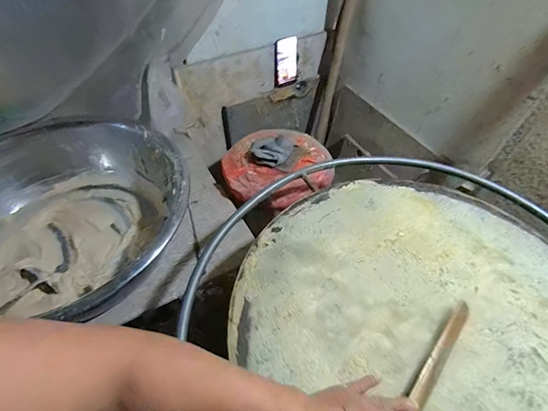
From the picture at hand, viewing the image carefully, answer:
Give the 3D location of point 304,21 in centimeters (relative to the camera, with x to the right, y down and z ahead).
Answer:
(10.0, -61.1, 111.2)

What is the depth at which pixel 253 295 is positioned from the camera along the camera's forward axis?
1.850ft

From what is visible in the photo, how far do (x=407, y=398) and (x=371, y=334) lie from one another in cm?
10.1

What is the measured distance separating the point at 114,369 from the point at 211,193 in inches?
29.45

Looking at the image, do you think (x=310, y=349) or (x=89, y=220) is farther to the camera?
(x=89, y=220)

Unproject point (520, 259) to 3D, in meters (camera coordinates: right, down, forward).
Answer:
(0.458, 0.101, 0.623)

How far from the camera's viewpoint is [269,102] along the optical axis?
1.207m

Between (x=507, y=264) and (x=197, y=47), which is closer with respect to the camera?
(x=507, y=264)

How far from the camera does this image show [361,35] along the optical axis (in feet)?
3.780

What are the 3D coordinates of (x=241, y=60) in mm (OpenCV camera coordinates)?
(-104, -471, 1089)

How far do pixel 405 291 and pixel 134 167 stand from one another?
0.813m

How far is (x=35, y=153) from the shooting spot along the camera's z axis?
926mm

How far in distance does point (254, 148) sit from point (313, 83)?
453 mm

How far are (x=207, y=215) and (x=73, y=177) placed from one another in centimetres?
41.4

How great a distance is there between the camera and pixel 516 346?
51.1 centimetres

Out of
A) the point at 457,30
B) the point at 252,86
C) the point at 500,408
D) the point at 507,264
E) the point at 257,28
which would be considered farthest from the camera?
the point at 252,86

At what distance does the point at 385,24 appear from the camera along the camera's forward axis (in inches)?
43.14

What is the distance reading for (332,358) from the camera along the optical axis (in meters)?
0.497

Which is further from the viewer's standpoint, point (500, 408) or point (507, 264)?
point (507, 264)

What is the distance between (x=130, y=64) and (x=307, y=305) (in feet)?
2.584

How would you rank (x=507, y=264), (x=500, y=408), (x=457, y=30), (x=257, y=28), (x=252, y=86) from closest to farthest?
(x=500, y=408) < (x=507, y=264) < (x=457, y=30) < (x=257, y=28) < (x=252, y=86)

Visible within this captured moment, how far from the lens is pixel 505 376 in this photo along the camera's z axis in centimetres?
48.4

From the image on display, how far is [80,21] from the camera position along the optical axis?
786 mm
